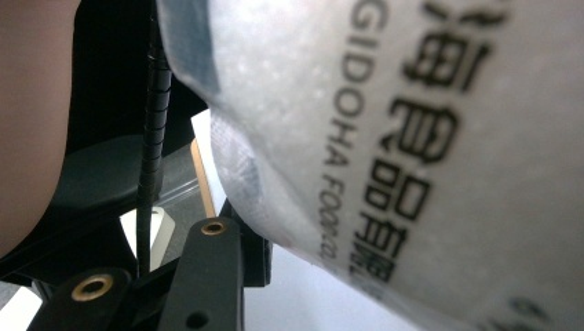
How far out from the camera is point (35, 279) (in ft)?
0.81

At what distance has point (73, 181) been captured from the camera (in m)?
0.24

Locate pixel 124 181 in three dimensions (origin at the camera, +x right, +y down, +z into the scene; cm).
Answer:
(-13.1, 1.3, 23.5)

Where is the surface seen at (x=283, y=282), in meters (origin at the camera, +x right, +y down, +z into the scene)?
(-0.006, 0.082, 0.211)

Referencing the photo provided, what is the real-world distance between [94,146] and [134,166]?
0.06 metres

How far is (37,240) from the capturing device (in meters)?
0.22

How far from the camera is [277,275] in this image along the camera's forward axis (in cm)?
21.7

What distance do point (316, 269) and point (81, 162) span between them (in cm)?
22.0

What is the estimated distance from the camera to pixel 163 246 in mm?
1111

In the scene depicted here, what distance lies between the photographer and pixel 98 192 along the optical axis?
23.0cm

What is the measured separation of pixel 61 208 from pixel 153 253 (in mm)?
938

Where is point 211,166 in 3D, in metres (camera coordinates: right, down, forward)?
(-0.085, 0.001, 0.318)

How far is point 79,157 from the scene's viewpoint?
0.26 metres

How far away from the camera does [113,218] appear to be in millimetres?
235

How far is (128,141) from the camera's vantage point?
0.27 metres
